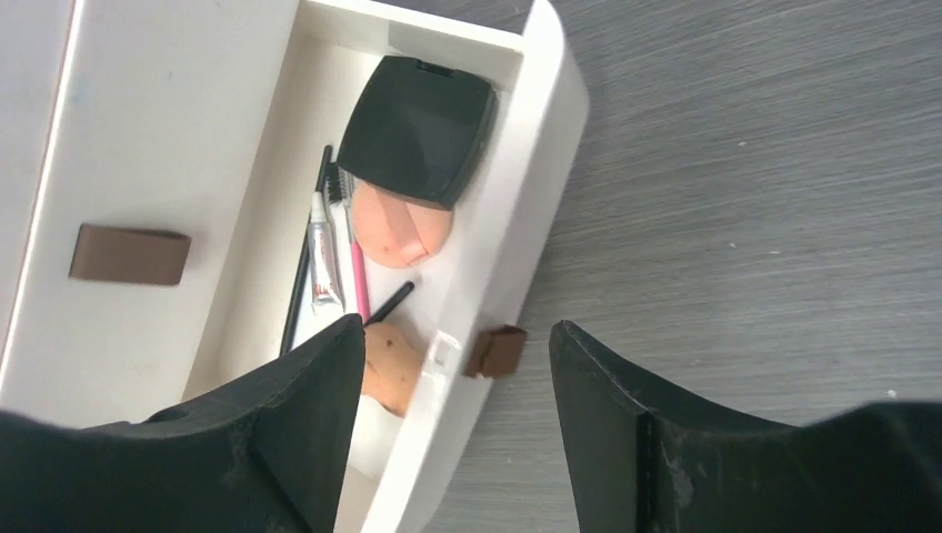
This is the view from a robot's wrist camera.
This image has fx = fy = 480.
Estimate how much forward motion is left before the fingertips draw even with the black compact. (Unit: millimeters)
117 mm forward.
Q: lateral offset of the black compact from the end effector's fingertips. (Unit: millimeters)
Maybe 18 mm left.
